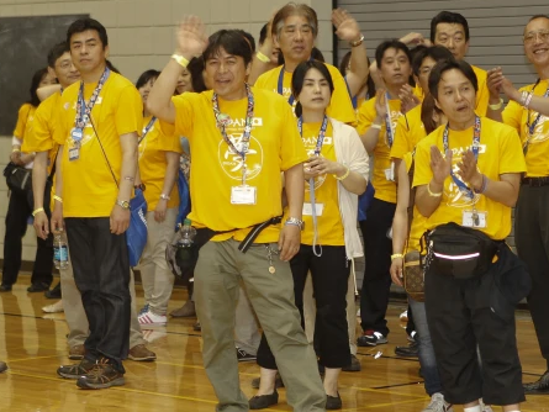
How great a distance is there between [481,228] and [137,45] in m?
6.55

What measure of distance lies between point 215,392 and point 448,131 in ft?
5.47

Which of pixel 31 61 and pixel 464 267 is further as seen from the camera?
pixel 31 61

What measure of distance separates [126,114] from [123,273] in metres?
0.86

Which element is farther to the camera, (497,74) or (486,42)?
(486,42)

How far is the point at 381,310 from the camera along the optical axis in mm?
8974

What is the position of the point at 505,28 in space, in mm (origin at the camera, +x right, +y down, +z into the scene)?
(1658, -1272, 10224)

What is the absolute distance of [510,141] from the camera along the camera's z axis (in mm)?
5956

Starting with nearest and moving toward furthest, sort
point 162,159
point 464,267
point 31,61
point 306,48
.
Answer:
point 464,267 < point 306,48 < point 162,159 < point 31,61

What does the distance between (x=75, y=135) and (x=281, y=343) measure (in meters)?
2.04

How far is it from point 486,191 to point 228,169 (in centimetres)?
109

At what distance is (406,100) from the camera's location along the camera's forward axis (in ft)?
25.0

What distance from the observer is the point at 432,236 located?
19.6ft

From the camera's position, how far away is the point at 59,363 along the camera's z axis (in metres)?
8.41

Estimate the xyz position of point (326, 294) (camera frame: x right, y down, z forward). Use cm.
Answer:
(24, 41, 668)

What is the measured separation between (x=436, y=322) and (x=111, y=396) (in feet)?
6.74

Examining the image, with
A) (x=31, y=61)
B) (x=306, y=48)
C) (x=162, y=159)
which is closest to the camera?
(x=306, y=48)

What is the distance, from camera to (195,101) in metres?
6.23

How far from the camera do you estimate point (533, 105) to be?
6.89 metres

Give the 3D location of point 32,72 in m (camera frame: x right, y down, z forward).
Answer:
(-2.17, -1.20, 12.69)

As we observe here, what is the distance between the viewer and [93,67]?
747 centimetres

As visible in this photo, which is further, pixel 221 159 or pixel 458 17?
pixel 458 17

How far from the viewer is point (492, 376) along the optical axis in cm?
585
